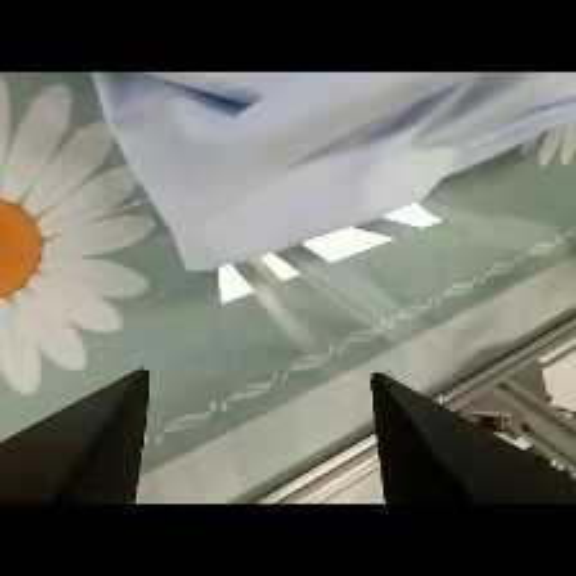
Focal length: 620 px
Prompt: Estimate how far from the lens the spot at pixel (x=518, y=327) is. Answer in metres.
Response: 0.412 metres.

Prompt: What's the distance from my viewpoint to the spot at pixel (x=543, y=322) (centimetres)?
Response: 42.6 centimetres.

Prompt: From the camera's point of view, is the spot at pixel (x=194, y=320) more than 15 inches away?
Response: No.

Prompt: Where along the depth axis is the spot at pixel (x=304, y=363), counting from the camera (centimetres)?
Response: 31.4 centimetres.

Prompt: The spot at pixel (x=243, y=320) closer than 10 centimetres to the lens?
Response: No.

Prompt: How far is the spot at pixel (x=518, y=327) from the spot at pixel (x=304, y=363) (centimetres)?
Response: 17.8 centimetres.

